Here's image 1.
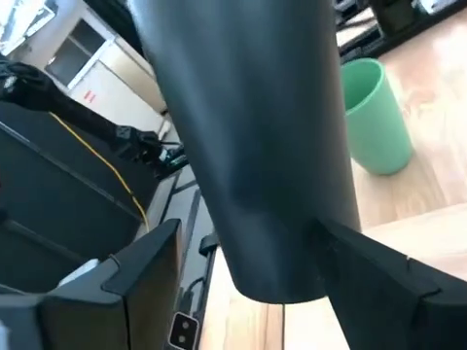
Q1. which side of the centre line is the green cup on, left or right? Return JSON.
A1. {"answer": "right"}

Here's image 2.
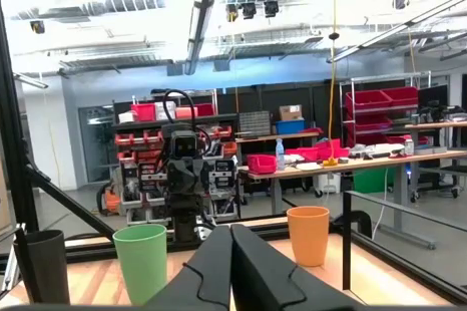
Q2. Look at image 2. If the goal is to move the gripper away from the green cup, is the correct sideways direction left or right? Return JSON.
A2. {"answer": "right"}

